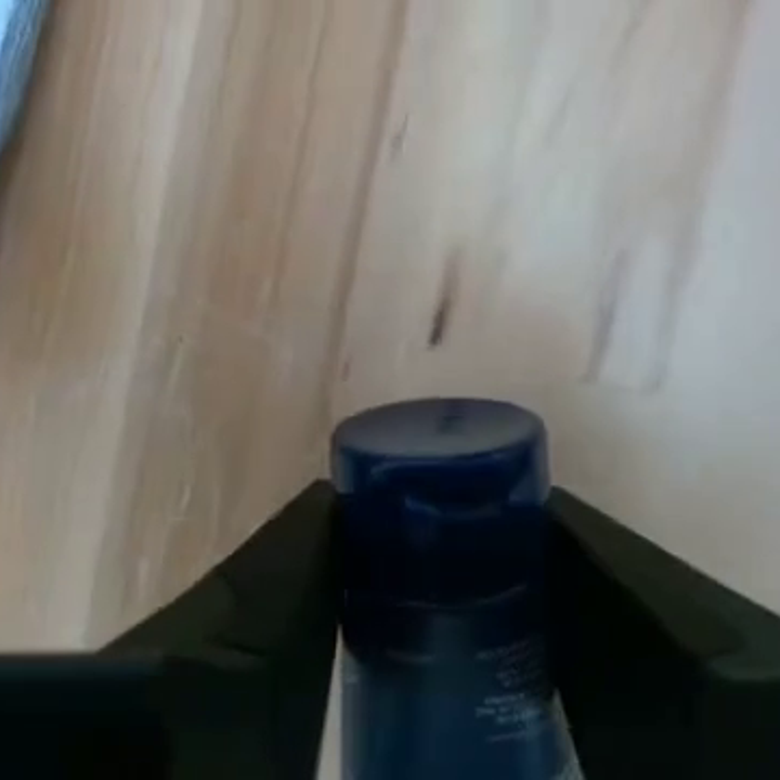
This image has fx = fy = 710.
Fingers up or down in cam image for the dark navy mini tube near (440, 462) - up
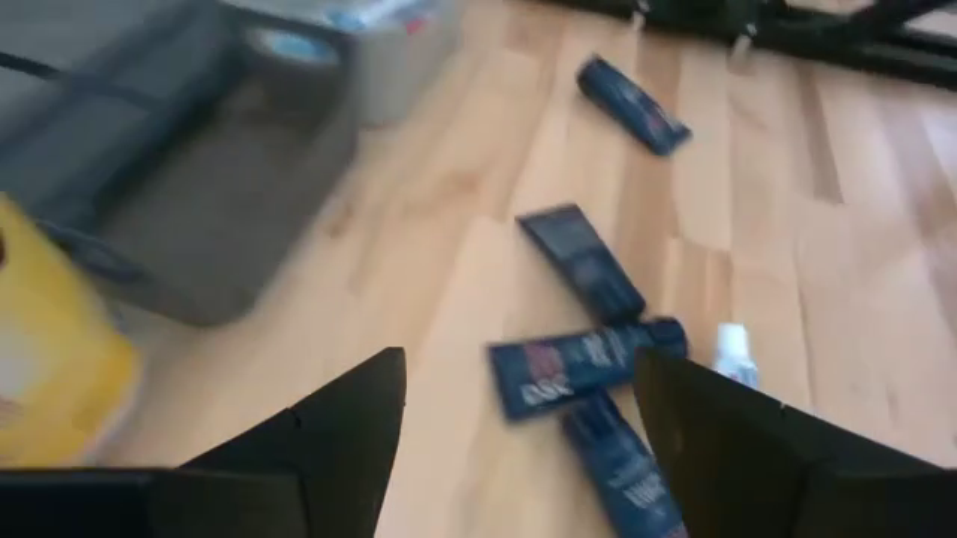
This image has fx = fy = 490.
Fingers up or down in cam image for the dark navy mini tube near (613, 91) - up
